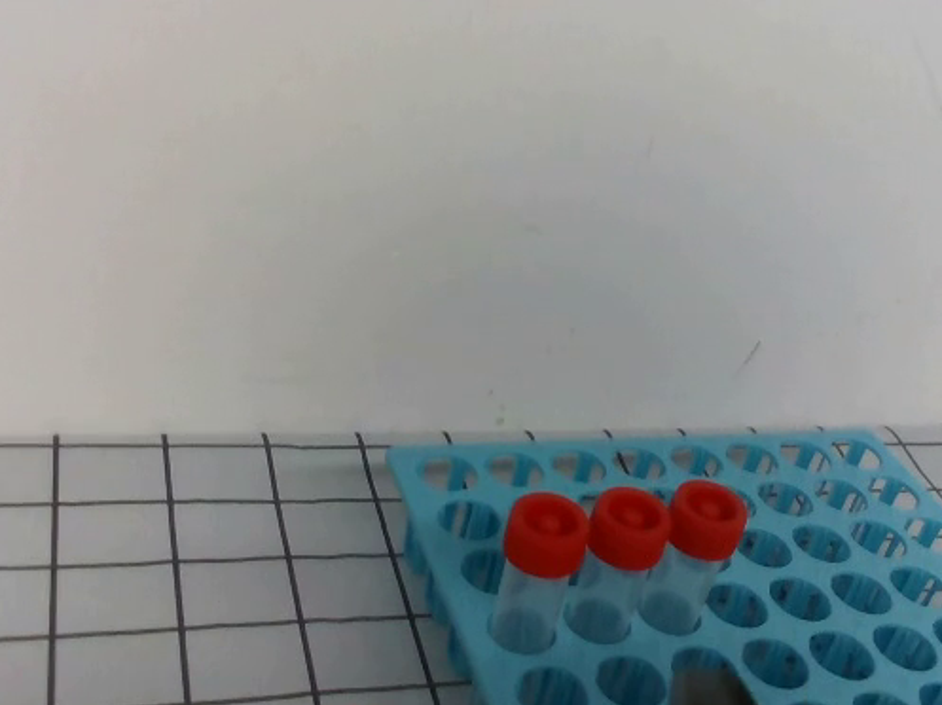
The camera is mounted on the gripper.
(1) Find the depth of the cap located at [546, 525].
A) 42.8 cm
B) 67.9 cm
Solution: A
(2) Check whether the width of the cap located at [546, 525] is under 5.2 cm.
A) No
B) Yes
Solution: B
